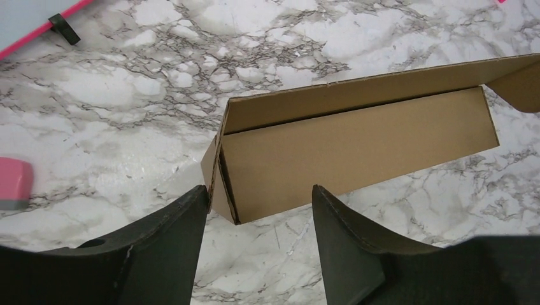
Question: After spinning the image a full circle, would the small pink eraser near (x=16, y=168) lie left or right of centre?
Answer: left

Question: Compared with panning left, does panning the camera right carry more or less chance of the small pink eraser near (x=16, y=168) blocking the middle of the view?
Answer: less

